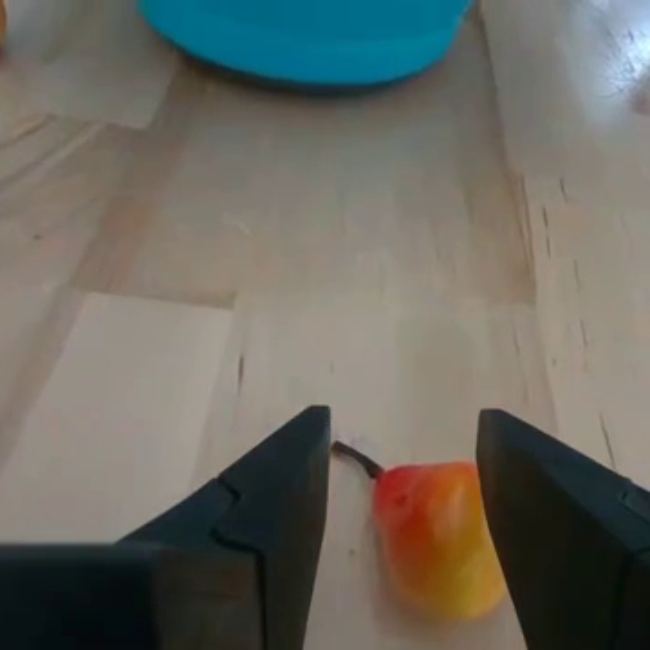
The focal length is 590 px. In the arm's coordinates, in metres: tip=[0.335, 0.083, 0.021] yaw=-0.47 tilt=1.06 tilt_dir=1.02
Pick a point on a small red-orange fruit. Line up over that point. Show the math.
Small red-orange fruit: at (432, 531)
Where the gripper would land: (395, 477)
Error right in the picture ≈ 0.005 m
Error up in the picture ≈ -0.013 m
Picture right, in the arm's axes = (cos(yaw), sin(yaw)) = (cos(-0.47), sin(-0.47)) = (0.892, -0.453)
Picture up, in the arm's axes = (-sin(yaw), cos(yaw)) = (0.453, 0.892)
Move = error right × picture right + error up × picture up = 0.005 × (0.892, -0.453) + (-0.013) × (0.453, 0.892) = (-0.001, -0.014) m
New position = tip + move = (0.335, 0.083) + (-0.001, -0.014) = (0.334, 0.069) m
Length of the move = √((-0.001)² + (-0.014)²) = 0.014 m
Lined up already (within 0.02 m)? 0.014 < 0.02, so yes
